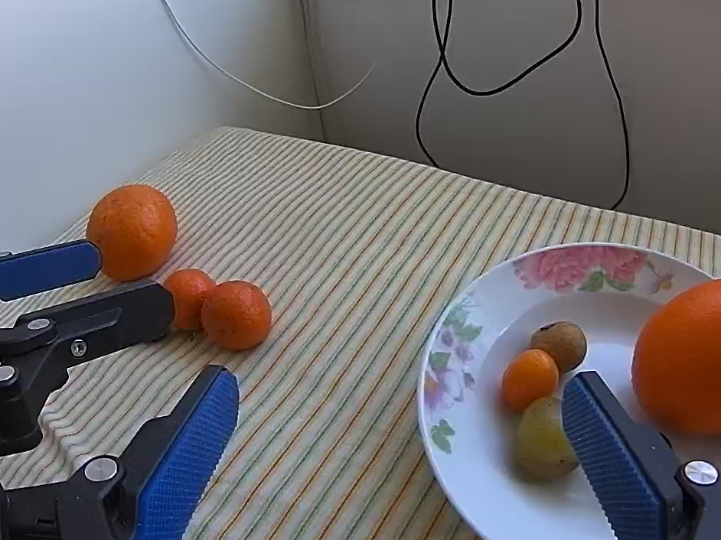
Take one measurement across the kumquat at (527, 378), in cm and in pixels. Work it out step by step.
Actual span ≈ 2.7 cm
Endpoints: (500, 395), (554, 362)
Apparent span = √((554 − 500)² + (395 − 362)²) = 63 px
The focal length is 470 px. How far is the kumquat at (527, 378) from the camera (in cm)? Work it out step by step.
Distance from the camera = focal length × actual span ÷ apparent span = 470 × 2.7 ÷ 63 = 20.1 cm
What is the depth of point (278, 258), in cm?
30.4
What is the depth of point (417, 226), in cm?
31.2
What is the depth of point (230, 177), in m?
0.392
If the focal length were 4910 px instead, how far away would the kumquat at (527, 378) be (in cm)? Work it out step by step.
Distance from the camera = focal length × actual span ÷ apparent span = 4910 × 2.7 ÷ 63 = 210.4 cm
